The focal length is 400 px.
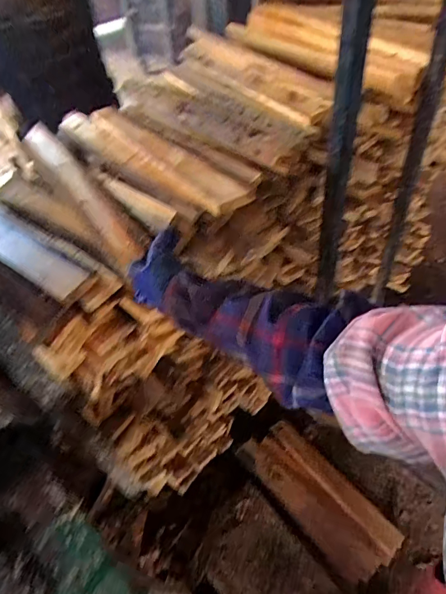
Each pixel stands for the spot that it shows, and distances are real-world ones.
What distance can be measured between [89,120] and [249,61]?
0.440 m

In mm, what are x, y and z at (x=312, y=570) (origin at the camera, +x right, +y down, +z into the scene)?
(267, 817, 1207)

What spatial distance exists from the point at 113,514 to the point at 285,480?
0.571 meters

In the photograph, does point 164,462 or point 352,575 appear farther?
point 352,575

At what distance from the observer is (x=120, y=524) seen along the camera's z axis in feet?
4.050

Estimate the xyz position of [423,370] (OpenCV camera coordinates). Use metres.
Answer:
(0.133, 0.049, 0.269)

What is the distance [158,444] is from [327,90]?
3.100ft

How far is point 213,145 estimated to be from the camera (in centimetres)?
88.5

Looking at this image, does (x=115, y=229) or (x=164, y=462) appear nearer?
(x=115, y=229)

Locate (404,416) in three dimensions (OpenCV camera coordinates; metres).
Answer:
(0.130, 0.085, 0.289)

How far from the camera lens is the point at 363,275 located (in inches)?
62.79

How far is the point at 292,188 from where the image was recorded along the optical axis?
30.59 inches

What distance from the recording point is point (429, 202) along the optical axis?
1.547 metres

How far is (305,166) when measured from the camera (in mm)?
808

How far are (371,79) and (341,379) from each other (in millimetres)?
835

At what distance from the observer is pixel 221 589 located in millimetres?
1171

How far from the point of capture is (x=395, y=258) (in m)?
1.563

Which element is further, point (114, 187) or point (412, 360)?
point (114, 187)

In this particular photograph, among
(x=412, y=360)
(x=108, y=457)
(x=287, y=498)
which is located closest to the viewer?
(x=412, y=360)

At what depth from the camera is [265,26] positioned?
1089 millimetres

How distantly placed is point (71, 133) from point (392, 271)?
4.143 ft

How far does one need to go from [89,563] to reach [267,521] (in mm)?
926

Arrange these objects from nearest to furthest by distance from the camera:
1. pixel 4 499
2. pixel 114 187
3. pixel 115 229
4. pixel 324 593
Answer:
pixel 115 229
pixel 114 187
pixel 4 499
pixel 324 593
